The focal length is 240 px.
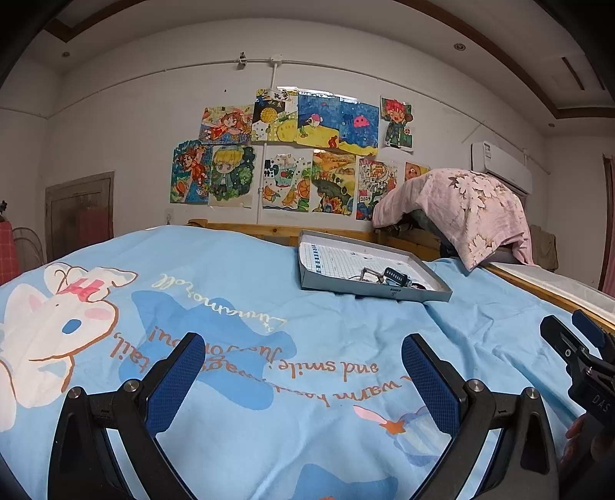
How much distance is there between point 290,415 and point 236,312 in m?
0.176

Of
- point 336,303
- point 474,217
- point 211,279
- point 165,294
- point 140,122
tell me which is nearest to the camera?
point 165,294

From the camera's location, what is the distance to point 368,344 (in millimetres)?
312

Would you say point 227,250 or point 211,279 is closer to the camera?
point 211,279

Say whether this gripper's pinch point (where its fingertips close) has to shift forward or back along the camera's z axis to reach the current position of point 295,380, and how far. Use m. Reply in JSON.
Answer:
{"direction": "forward", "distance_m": 0.096}

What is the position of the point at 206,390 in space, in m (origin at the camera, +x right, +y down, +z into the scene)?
(-0.080, 0.100, 0.162)

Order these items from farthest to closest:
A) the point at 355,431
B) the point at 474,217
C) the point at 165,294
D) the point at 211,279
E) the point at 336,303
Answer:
the point at 474,217, the point at 336,303, the point at 211,279, the point at 165,294, the point at 355,431

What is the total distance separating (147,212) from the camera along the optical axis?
1.185 metres

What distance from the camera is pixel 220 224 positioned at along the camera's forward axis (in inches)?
49.47

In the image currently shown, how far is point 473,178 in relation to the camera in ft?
2.176

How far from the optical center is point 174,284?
0.912 feet

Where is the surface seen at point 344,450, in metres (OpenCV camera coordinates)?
(0.029, 0.131, 0.131)

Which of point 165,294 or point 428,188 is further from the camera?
point 428,188

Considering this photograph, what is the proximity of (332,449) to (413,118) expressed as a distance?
1.716 m

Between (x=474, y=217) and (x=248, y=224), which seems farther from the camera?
(x=248, y=224)

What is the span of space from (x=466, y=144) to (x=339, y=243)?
61.65 inches

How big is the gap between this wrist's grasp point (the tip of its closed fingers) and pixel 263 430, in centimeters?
9.1

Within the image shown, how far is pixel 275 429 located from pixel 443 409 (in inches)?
5.20

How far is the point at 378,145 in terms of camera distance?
1251 mm

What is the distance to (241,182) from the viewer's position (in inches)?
48.19

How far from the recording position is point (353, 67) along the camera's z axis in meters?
1.091

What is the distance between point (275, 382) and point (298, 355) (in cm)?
5.7

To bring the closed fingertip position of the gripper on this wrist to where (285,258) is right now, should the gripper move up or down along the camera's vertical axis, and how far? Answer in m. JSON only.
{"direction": "up", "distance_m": 0.056}

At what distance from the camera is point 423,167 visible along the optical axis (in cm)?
131.7

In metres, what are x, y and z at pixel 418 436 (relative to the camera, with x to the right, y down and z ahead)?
(0.095, 0.140, 0.143)

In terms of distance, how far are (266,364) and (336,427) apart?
10.0 centimetres

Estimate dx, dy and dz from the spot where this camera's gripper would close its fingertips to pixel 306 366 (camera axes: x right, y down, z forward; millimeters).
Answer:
(3, 74, 118)
